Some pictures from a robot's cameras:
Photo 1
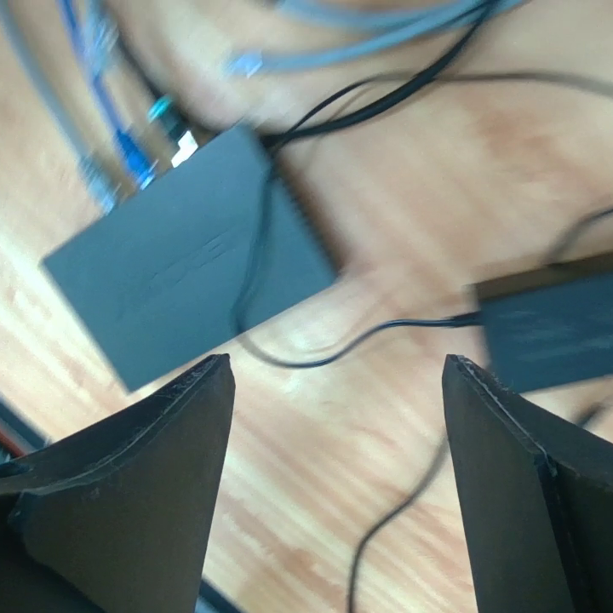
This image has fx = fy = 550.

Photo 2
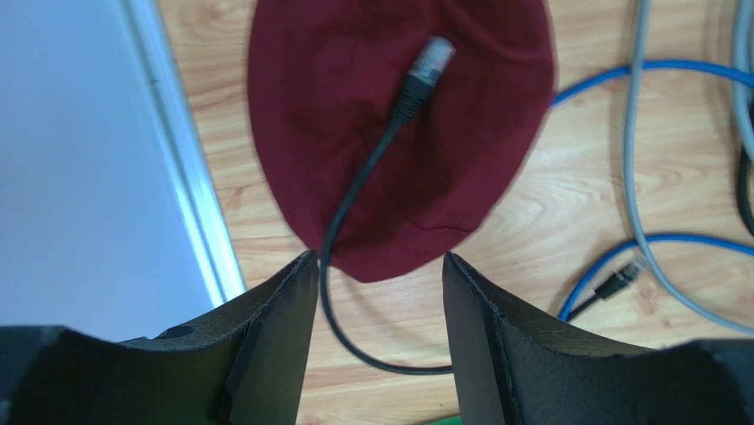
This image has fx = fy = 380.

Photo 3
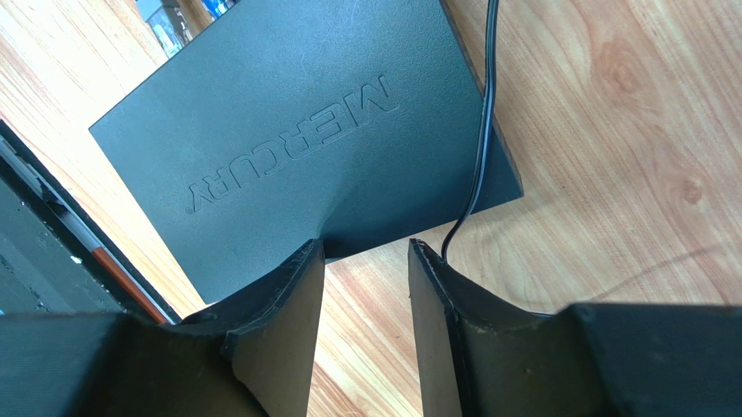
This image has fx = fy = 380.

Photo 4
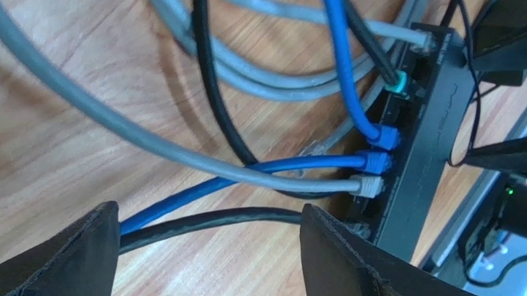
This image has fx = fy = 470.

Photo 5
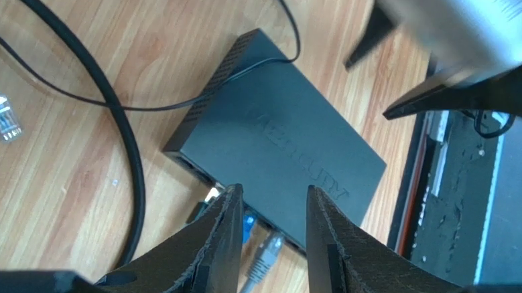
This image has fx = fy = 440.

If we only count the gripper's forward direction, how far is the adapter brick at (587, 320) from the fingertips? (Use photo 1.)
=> 8.8 cm.
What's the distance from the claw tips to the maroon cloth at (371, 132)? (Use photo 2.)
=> 9.5 cm.
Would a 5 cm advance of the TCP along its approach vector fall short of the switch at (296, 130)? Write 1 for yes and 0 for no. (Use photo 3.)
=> 0
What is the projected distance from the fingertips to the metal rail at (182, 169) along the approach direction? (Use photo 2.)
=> 12.4 cm.
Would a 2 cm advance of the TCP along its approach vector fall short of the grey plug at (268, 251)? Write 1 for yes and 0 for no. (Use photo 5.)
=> 1
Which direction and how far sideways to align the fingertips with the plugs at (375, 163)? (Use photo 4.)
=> Right: 9.3 cm.
